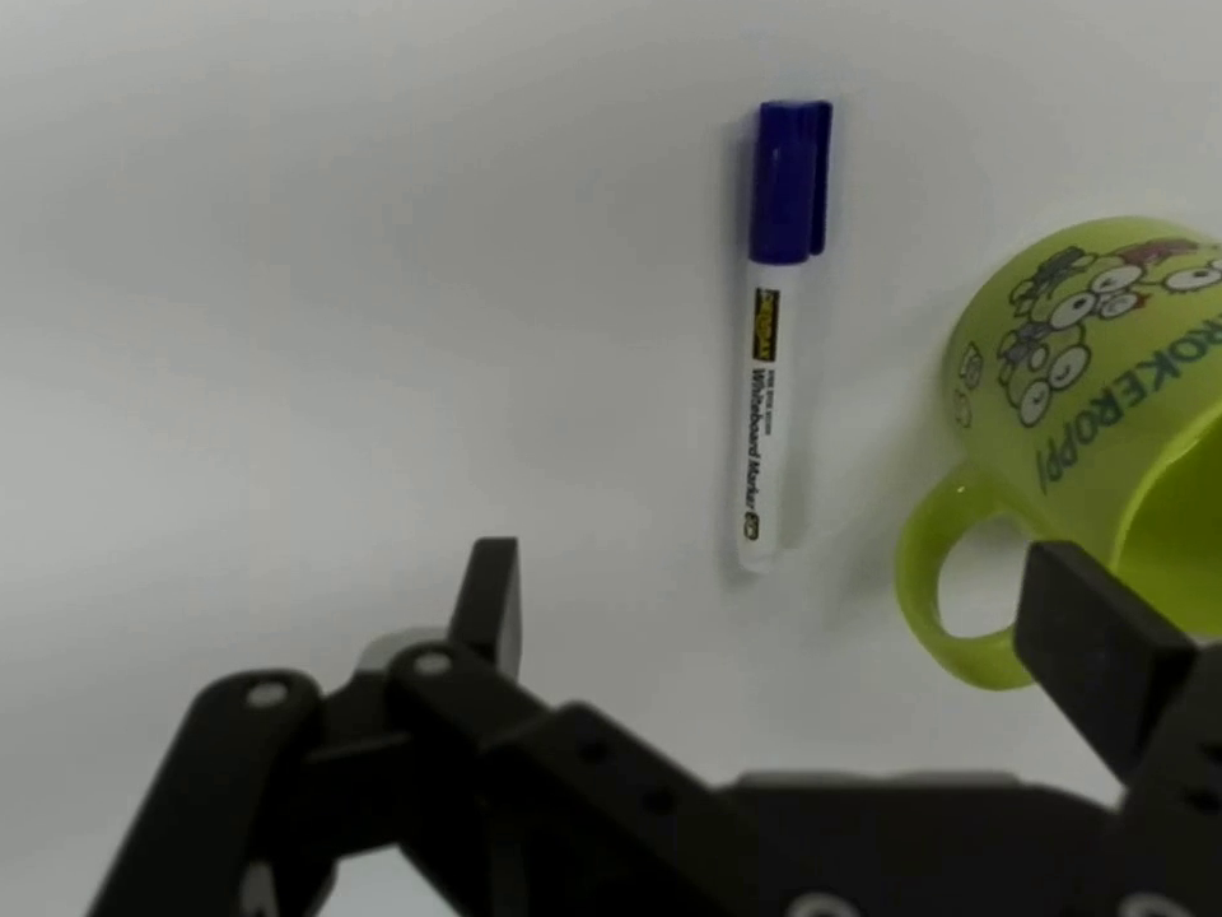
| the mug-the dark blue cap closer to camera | the mug |
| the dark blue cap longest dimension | 1.5 inches |
